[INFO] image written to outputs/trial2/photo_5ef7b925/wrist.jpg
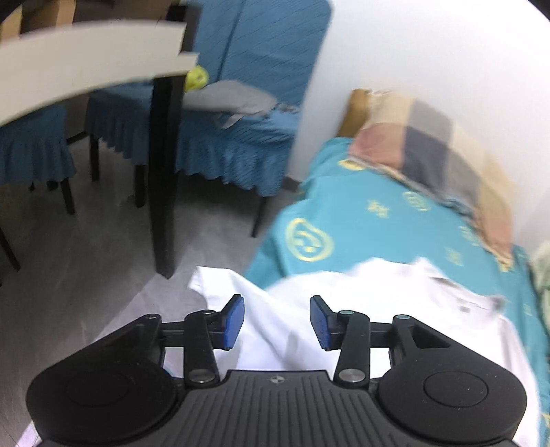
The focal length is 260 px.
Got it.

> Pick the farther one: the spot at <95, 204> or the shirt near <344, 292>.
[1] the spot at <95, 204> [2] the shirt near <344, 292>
1
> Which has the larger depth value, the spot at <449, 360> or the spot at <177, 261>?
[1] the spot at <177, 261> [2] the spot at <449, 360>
1
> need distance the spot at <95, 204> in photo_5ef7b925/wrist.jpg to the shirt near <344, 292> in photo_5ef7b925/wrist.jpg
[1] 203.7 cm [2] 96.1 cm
2
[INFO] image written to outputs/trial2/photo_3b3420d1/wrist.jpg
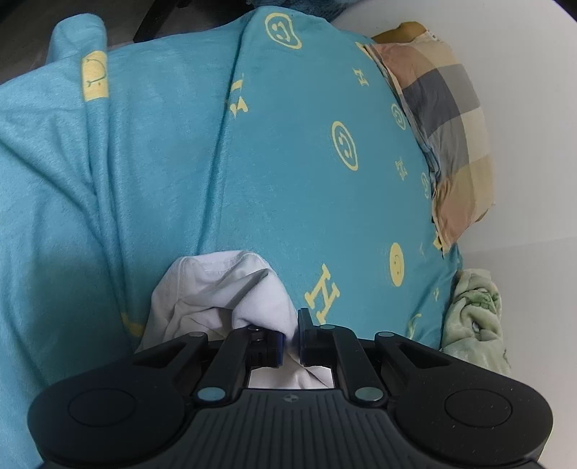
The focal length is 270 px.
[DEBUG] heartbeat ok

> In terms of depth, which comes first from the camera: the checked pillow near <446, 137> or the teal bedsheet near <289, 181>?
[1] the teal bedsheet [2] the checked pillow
1
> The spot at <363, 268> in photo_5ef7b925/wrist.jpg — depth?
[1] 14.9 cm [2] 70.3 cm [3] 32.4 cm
3
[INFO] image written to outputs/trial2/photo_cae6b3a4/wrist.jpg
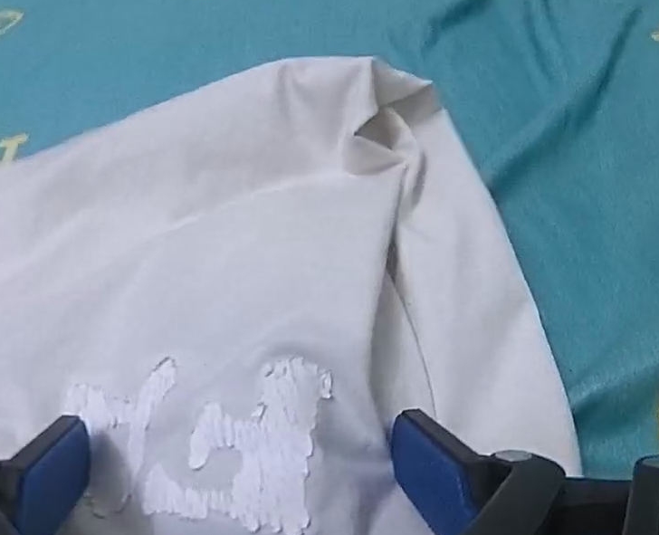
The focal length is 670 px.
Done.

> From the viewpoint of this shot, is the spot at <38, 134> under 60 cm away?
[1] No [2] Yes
2
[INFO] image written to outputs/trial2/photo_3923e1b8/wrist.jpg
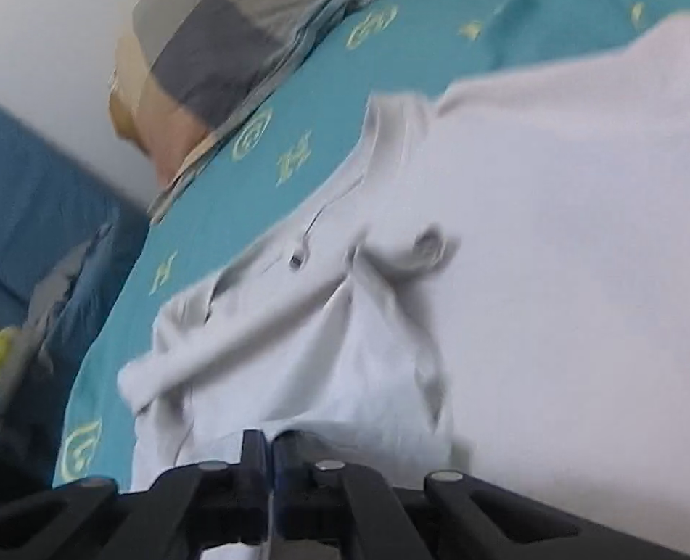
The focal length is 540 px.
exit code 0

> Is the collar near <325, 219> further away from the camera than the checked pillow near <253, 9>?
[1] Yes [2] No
2
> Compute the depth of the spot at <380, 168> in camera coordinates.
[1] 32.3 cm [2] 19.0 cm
1
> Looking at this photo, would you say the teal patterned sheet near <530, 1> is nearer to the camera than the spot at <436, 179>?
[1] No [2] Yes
1
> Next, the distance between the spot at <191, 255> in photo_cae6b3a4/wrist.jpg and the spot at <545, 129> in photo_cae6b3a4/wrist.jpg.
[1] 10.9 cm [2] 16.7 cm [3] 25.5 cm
2
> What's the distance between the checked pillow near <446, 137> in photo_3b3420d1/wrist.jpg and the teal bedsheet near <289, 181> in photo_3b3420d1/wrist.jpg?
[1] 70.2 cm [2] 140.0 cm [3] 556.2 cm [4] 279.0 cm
1
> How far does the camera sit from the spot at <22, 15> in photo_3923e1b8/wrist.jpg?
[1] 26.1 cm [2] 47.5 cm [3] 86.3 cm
3
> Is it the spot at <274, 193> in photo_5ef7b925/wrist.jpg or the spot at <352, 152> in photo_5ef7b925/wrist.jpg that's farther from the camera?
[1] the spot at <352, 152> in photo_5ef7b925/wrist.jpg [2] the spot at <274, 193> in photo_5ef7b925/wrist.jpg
2
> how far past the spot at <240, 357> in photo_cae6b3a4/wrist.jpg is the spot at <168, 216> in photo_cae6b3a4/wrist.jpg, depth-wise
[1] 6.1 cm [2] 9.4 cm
1
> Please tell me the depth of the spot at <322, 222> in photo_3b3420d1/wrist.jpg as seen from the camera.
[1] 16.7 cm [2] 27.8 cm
2
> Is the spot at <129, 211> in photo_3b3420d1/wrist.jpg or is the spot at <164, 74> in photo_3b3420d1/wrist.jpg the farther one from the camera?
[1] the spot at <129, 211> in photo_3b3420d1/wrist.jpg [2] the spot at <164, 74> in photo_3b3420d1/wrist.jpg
2
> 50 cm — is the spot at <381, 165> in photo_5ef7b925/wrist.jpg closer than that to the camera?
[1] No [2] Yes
1
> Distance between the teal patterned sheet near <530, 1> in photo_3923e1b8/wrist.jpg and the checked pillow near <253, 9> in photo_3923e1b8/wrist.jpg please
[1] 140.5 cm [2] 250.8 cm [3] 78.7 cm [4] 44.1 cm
4
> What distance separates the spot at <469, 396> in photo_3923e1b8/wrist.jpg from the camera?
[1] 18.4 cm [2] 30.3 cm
1
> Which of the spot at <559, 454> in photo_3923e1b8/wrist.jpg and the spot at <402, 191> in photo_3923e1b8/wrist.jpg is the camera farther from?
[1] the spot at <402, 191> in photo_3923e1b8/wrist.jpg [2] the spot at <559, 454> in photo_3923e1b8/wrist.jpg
1
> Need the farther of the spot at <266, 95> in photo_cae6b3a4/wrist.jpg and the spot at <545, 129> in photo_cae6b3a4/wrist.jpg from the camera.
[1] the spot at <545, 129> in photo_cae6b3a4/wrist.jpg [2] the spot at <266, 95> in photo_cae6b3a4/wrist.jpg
1
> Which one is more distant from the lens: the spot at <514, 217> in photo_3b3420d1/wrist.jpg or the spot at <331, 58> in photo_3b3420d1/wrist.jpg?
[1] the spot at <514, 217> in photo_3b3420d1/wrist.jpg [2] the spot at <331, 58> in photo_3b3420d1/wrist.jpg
1
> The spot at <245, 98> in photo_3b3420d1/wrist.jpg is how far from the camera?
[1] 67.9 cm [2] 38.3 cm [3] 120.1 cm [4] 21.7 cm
4
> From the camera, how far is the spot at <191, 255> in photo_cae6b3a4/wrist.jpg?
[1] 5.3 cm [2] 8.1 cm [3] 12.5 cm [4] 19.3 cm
4
